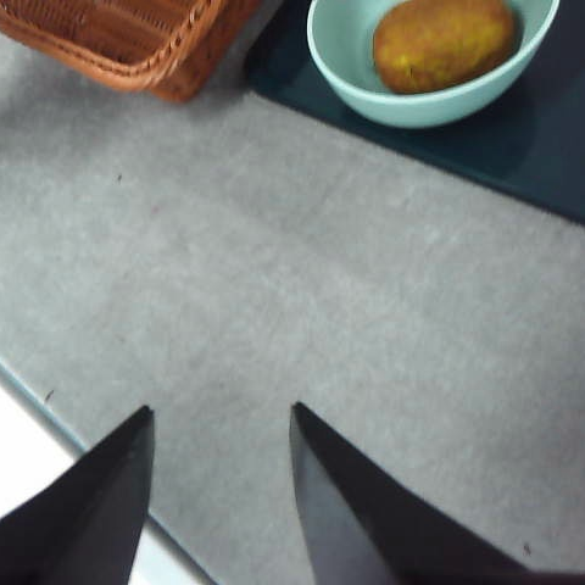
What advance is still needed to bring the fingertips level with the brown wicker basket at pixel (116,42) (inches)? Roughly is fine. ~14 in
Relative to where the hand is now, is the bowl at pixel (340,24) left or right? right
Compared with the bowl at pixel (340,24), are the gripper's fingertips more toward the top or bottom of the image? bottom
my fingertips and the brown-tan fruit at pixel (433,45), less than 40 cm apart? yep
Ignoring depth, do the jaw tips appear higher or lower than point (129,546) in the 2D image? higher
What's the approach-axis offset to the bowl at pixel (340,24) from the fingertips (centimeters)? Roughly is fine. ~25 cm
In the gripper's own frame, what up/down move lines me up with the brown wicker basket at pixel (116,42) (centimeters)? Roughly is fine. 10 cm up
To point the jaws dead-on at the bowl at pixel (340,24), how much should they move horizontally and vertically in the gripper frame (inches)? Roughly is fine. 3 in to the right / 4 in up
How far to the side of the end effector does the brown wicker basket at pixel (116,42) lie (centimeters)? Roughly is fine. 8 cm to the left
